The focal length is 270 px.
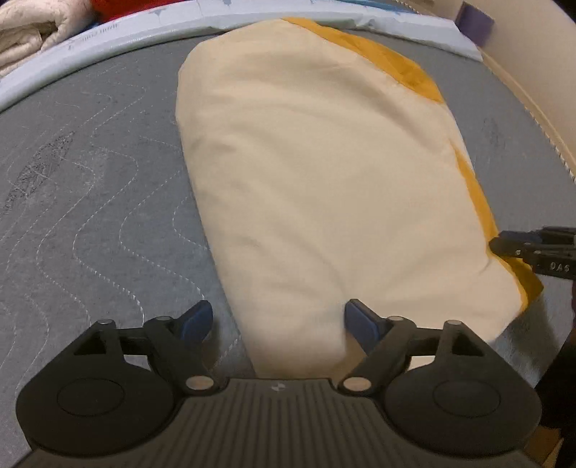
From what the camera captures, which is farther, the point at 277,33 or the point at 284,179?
the point at 277,33

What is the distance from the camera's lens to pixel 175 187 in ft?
0.781

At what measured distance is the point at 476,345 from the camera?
0.070 metres

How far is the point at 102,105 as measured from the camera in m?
0.283

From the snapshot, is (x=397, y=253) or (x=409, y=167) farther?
(x=409, y=167)

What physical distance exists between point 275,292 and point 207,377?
73 mm

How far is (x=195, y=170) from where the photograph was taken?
0.518ft

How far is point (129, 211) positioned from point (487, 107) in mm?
763

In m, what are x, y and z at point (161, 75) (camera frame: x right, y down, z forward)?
(-0.186, -0.254, 0.323)

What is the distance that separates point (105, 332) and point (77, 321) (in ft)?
0.485

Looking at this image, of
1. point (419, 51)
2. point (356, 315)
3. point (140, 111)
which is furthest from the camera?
point (419, 51)

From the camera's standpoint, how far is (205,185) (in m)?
0.152

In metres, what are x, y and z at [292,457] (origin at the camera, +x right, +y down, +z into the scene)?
(0.002, 0.041, 0.038)

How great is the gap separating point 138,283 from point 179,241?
5.1 centimetres

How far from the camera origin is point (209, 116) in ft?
0.528

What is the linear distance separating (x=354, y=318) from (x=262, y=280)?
4.9cm

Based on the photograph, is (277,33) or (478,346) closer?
(478,346)

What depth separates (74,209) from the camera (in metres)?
0.213

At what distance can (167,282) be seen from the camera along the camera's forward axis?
199 millimetres

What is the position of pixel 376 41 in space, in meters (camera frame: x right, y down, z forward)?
(0.228, -0.485, 0.486)

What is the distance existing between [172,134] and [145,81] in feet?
0.505

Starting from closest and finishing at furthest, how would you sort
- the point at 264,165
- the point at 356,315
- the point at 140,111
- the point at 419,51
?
the point at 356,315, the point at 264,165, the point at 140,111, the point at 419,51

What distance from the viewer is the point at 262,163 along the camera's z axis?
0.490 ft
